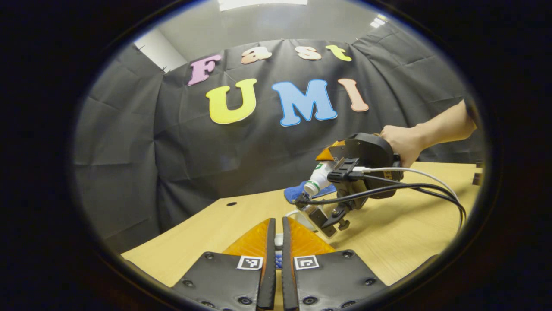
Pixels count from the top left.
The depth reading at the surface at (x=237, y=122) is 0.738 meters.
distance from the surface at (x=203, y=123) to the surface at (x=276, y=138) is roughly 0.452 meters
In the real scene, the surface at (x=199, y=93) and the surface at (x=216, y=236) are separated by 0.931 meters, point to point.
